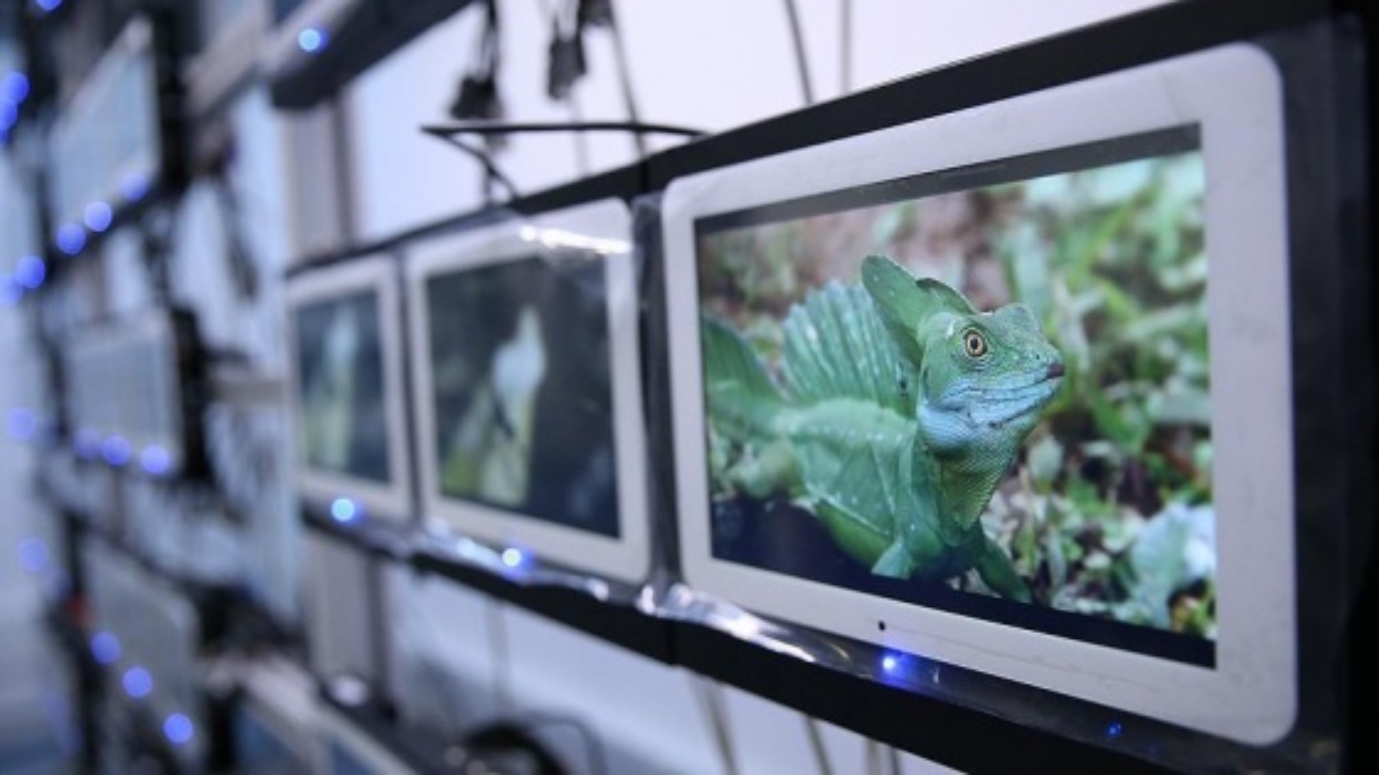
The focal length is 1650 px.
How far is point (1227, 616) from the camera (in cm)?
45.6
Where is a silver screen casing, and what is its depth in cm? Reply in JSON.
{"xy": [624, 387], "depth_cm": 68.5}
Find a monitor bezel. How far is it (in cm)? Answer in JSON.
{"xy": [1234, 375], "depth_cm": 44.8}
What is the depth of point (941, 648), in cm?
54.0
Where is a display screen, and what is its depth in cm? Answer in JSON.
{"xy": [976, 392], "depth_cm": 51.7}
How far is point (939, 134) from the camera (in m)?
0.519
